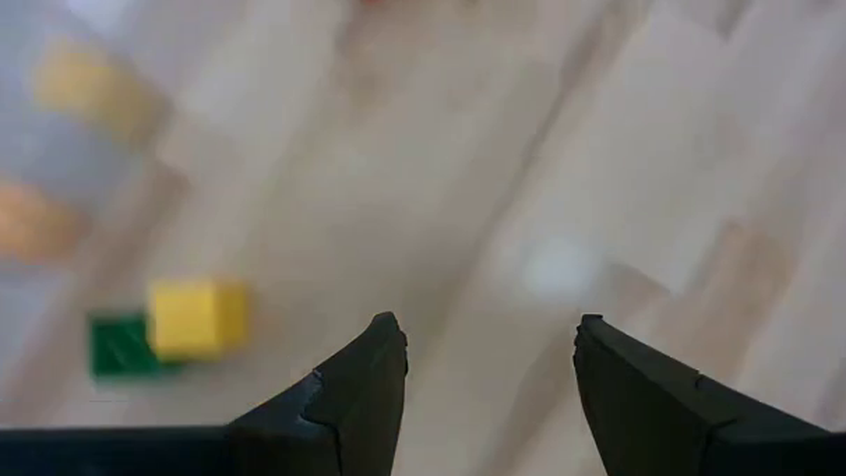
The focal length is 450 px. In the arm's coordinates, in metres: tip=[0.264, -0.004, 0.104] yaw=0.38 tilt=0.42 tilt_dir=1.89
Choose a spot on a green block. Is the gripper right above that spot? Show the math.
Green block: pixel (122, 356)
Where the gripper would land: (465, 311)
Offset right in the image ~ -0.157 m
Offset up in the image ~ -0.019 m
Image right, in the arm's axes = (cos(yaw), sin(yaw)) = (cos(0.38), sin(0.38)) = (0.929, 0.371)
Image up, in the arm's axes = (-sin(yaw), cos(yaw)) = (-0.371, 0.929)
Move = offset right * image right + offset up * image up = -0.157 * (0.929, 0.371) + (-0.019) * (-0.371, 0.929) = (-0.139, -0.076) m
New position = tip + move = (0.264, -0.004) + (-0.139, -0.076) = (0.125, -0.080) m
Distance to move = sqrt((-0.139)**2 + (-0.076)**2) = 0.158 m
Lined up (within 0.02 m)? 0.158 >= 0.02, so no
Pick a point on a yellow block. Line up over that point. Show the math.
Yellow block: pixel (200, 309)
Where the gripper would land: (465, 311)
Offset right in the image ~ -0.117 m
Offset up in the image ~ 0.003 m
Image right, in the arm's axes = (cos(yaw), sin(yaw)) = (cos(0.38), sin(0.38)) = (0.929, 0.371)
Image up, in the arm's axes = (-sin(yaw), cos(yaw)) = (-0.371, 0.929)
Move = offset right * image right + offset up * image up = -0.117 * (0.929, 0.371) + 0.003 * (-0.371, 0.929) = (-0.110, -0.041) m
New position = tip + move = (0.264, -0.004) + (-0.110, -0.041) = (0.154, -0.045) m
Distance to move = sqrt((-0.110)**2 + (-0.041)**2) = 0.117 m
Lined up before the move (within 0.02 m)? 0.117 >= 0.02, so no
